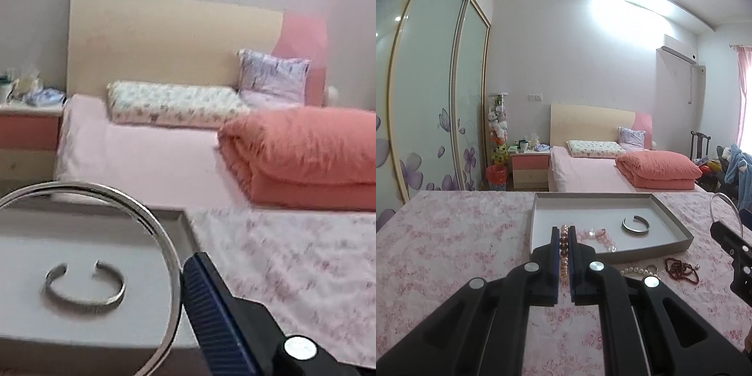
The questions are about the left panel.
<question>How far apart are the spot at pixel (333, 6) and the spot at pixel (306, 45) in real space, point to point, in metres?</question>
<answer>0.341</answer>
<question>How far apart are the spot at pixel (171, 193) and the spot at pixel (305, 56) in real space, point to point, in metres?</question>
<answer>1.527</answer>
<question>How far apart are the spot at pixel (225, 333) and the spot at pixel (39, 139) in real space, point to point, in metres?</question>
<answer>2.044</answer>
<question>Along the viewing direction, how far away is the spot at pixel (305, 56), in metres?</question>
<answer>2.428</answer>
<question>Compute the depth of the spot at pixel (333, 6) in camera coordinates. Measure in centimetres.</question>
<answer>244.6</answer>
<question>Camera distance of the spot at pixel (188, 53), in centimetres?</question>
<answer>228.8</answer>
